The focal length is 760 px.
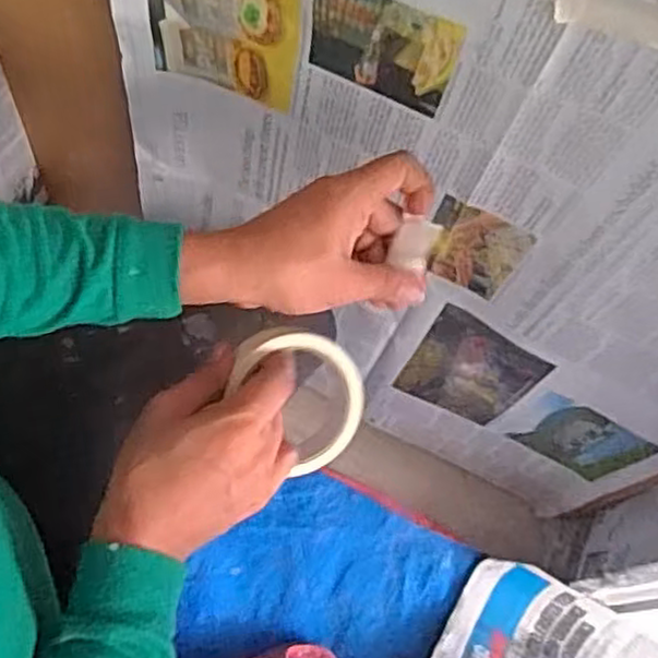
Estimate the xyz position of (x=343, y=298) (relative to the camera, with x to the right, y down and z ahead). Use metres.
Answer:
(0.006, -0.020, 0.465)

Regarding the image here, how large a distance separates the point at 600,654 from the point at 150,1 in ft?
2.58

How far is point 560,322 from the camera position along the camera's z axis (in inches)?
23.85

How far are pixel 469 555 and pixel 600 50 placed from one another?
2.117 feet

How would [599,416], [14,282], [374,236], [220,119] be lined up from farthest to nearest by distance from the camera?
[599,416], [220,119], [374,236], [14,282]

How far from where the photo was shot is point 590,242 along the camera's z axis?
0.52m

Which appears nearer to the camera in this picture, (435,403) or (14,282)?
(14,282)

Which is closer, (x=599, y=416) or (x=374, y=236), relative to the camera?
(x=374, y=236)

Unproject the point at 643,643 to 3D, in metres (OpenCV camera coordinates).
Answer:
(0.318, 0.325, 0.871)

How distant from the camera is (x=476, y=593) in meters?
0.88

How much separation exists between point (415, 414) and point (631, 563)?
23.7 cm

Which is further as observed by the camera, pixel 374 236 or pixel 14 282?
pixel 374 236

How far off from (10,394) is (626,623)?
68.5 cm

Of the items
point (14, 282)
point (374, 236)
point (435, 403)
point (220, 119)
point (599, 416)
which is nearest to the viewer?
point (14, 282)

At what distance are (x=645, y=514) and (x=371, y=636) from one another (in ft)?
1.02

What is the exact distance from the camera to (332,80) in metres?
0.49

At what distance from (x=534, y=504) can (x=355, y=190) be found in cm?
56.2

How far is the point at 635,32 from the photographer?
1.216 feet

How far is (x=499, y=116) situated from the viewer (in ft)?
1.50

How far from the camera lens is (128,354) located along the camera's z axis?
56.9cm

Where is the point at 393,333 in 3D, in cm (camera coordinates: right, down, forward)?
(5.5, 0.2, 72.6)

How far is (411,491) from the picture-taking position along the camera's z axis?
921mm

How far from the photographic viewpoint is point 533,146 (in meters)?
0.47
